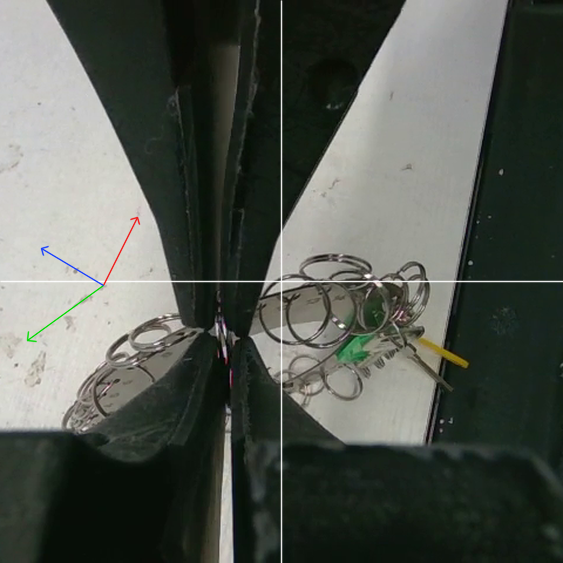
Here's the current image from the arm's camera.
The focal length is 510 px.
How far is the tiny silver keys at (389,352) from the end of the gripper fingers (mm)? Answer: 150
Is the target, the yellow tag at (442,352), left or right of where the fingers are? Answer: right
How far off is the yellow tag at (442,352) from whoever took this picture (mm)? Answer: 268
